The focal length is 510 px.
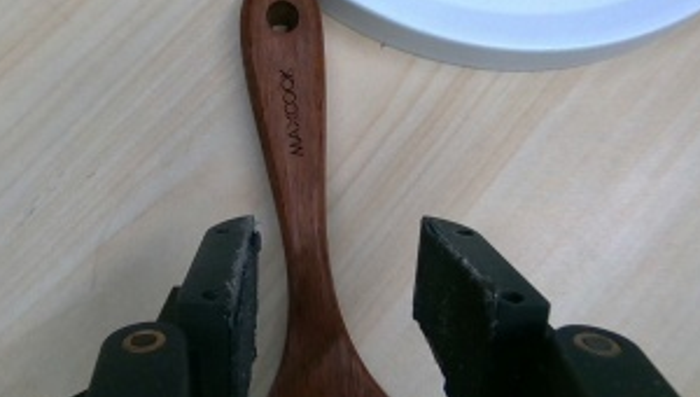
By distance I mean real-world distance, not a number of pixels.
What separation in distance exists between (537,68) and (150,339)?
144 mm

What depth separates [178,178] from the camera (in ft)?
0.476

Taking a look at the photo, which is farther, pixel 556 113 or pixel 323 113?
pixel 556 113

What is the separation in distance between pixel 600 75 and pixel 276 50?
0.339 feet

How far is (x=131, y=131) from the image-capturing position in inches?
5.73

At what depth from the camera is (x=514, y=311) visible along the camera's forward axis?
0.246 ft

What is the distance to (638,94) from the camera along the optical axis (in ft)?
0.566

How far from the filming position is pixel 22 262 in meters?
0.134

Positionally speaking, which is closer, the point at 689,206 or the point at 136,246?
the point at 136,246

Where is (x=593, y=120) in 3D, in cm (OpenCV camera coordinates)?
(7.5, -2.4, 16.9)

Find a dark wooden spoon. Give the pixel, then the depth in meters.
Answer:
(306, 297), 0.138 meters

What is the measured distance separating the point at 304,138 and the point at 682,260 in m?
0.121

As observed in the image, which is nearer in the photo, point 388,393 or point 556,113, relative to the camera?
point 388,393

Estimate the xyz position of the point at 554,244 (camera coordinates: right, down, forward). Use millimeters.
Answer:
(61, 14, 160)

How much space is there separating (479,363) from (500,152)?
9.5cm

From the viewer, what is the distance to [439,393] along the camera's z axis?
0.481 ft

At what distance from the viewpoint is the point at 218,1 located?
0.514 feet

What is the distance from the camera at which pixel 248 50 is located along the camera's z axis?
146 millimetres
